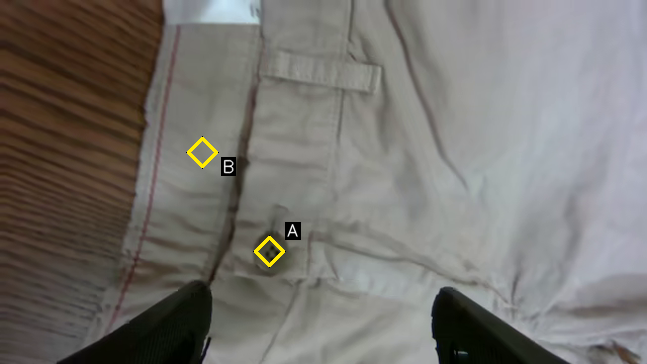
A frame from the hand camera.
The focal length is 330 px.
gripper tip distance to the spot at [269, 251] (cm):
7.5
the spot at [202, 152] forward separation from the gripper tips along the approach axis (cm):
6.9
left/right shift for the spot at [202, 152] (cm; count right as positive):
-5.5
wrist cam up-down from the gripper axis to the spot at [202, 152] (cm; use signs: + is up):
+1.9
